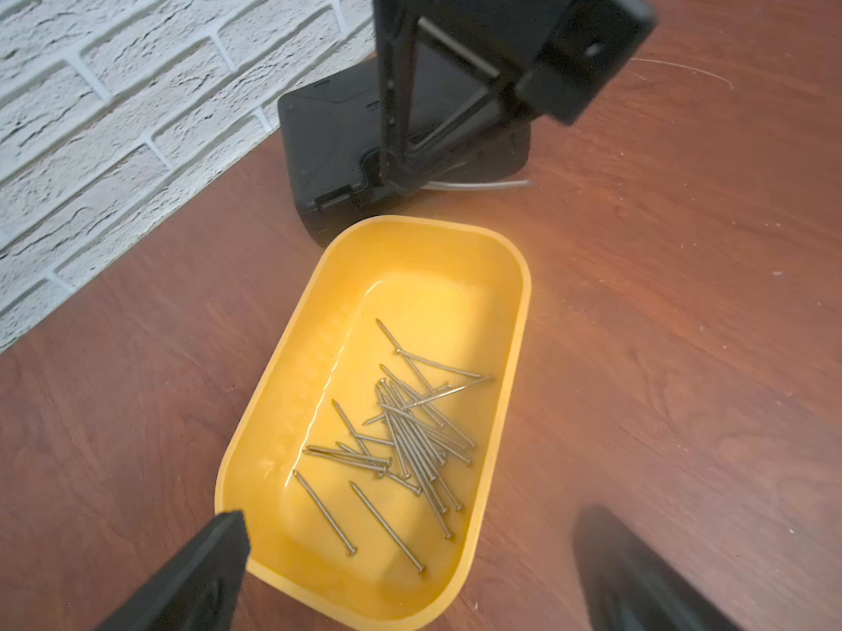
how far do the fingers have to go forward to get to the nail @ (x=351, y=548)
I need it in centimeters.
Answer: Around 10.3 cm forward.
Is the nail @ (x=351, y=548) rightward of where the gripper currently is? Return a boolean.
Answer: False
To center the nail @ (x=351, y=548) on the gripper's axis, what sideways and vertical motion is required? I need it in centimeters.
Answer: Go 4.2 cm left and 17.2 cm down.
